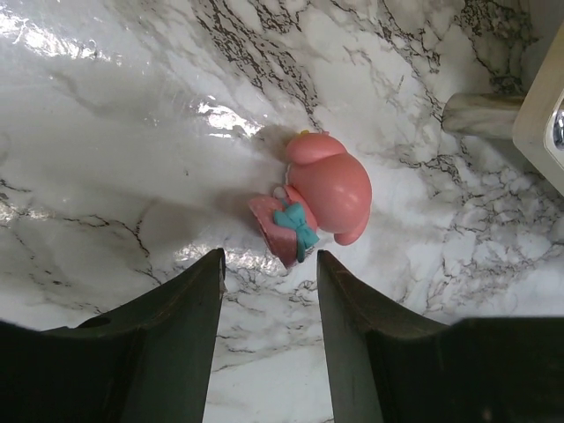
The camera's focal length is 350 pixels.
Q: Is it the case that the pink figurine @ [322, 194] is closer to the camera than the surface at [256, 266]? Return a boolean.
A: True
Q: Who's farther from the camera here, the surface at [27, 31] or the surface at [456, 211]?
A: I'd go with the surface at [456, 211].
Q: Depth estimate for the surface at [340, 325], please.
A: About 9.0 cm from the camera.
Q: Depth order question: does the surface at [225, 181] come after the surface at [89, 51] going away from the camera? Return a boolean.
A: True
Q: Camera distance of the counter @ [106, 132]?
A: The camera is 13.2 cm from the counter @ [106, 132].
